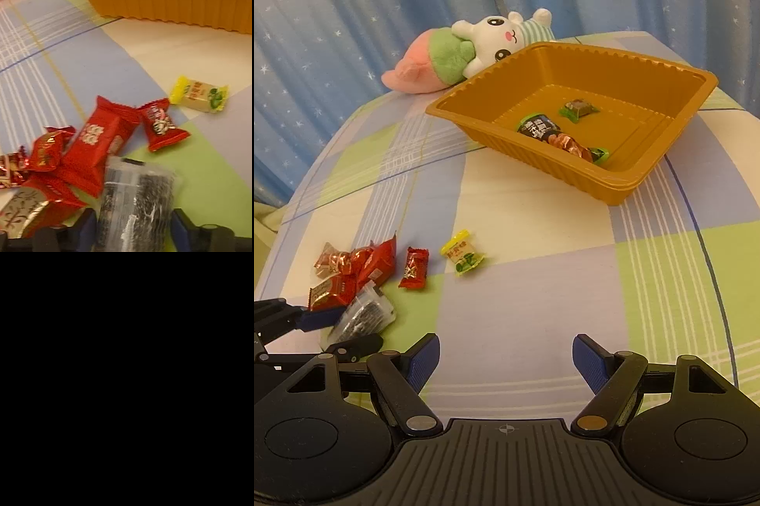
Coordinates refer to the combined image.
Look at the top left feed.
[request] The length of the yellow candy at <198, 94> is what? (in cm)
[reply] 4.6 centimetres
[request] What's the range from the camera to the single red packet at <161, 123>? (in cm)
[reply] 19.4 centimetres
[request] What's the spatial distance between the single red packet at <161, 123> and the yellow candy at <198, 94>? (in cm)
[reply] 4.6 centimetres
